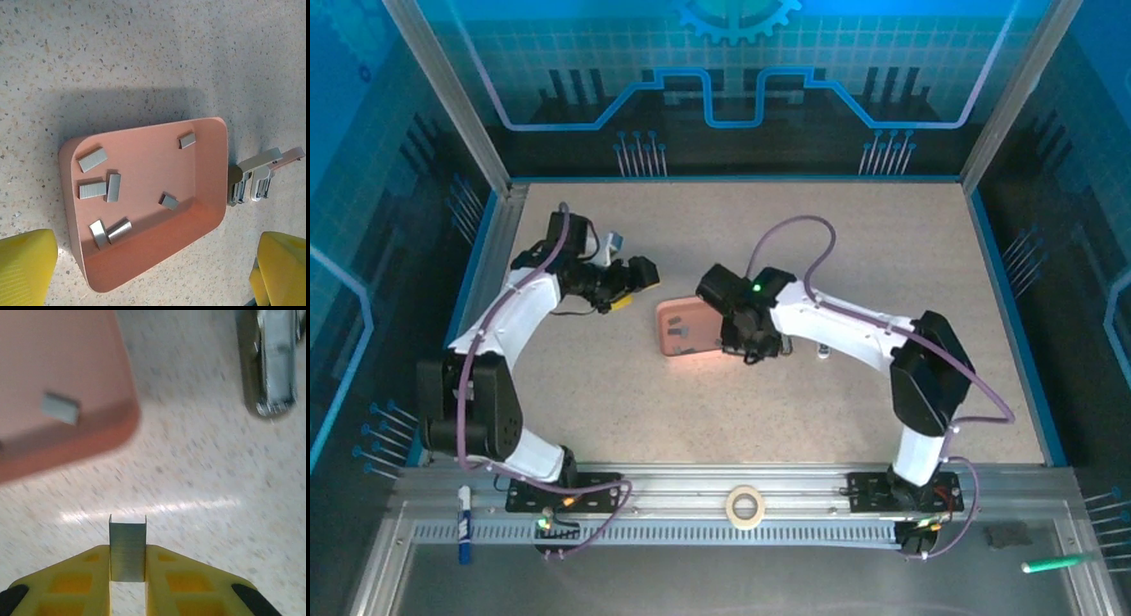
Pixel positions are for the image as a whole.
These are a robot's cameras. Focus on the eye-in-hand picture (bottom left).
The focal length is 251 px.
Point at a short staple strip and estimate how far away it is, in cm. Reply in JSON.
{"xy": [128, 546], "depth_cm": 8.6}
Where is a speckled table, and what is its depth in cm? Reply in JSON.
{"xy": [194, 468], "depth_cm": 17.6}
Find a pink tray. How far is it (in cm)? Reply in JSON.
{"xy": [46, 348], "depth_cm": 16.1}
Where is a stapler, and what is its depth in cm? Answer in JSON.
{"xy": [277, 362], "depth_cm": 13.3}
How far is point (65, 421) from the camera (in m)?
0.174
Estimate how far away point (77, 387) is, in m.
0.167
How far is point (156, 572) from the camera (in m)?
0.069
